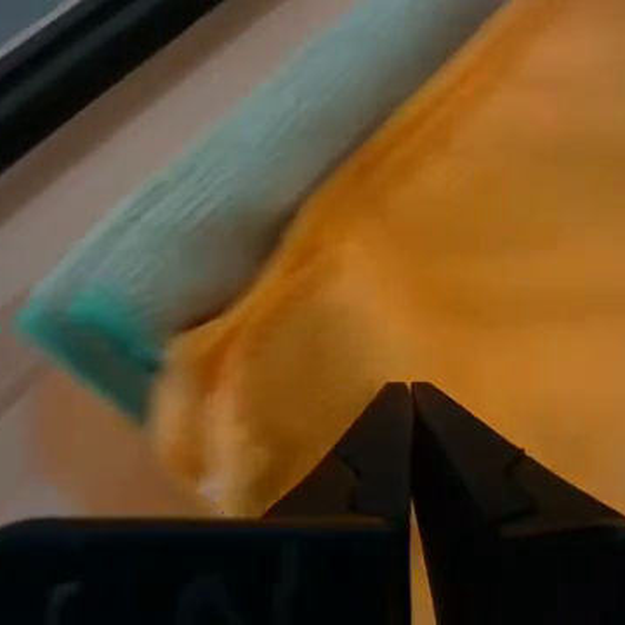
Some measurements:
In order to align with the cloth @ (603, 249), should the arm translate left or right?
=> right
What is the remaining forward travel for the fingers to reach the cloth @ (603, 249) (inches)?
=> 3.1 inches
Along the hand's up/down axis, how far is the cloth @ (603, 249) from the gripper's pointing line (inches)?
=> 0.6 inches up
